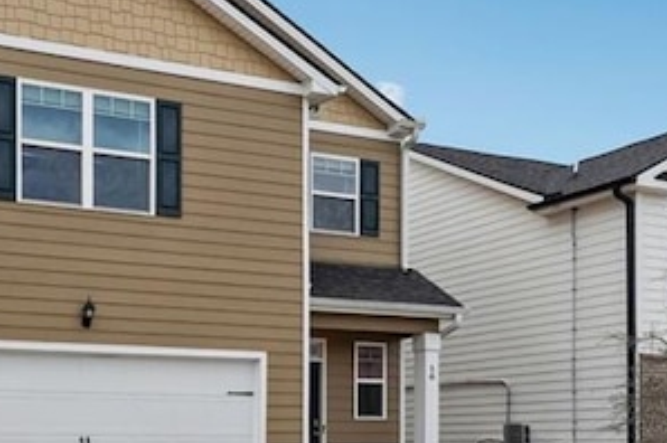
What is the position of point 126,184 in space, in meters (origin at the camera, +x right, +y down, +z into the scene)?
(-2.46, -0.44, 13.22)

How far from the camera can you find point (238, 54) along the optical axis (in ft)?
46.5

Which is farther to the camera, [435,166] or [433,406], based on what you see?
[435,166]

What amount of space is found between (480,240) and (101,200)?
8.92 m

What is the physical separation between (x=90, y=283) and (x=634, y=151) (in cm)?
1000

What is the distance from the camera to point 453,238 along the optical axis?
20.8 meters

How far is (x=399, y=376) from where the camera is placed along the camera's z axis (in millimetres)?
17698

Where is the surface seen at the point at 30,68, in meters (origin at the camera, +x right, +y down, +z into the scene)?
(-3.48, -1.77, 12.61)

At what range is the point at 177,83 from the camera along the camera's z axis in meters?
13.7

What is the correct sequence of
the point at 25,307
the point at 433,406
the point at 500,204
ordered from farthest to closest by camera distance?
1. the point at 500,204
2. the point at 433,406
3. the point at 25,307

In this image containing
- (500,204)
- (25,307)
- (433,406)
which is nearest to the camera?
(25,307)

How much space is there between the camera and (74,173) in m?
12.8

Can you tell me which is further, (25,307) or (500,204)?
(500,204)

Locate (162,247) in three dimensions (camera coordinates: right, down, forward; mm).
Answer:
(-2048, 309, 13340)

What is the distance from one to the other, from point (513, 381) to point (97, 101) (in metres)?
9.39

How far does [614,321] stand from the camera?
56.7 feet

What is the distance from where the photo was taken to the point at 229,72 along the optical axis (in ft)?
46.2

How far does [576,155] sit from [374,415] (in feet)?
21.3

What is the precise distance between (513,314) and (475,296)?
1.02 m

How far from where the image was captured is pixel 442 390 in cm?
2098

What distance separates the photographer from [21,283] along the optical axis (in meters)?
12.3

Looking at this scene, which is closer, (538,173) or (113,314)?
(113,314)

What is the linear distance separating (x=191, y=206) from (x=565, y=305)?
7.29 metres
